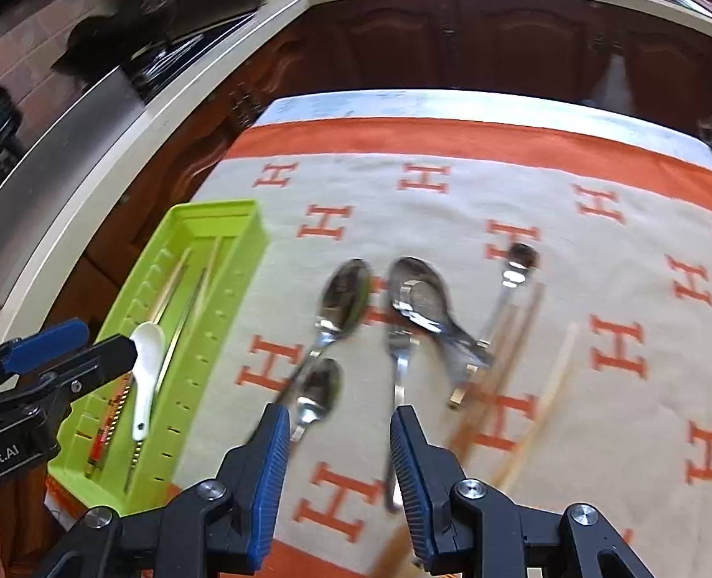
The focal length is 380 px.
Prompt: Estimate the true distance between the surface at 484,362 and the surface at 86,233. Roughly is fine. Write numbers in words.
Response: forty-three centimetres

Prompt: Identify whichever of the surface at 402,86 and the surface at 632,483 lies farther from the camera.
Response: the surface at 402,86

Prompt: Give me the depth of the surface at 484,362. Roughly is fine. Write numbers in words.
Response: twenty-four centimetres

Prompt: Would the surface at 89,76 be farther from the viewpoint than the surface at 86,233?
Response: yes

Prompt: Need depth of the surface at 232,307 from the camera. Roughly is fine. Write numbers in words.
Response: thirty-two centimetres

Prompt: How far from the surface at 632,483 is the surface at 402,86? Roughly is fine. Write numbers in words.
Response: one hundred one centimetres

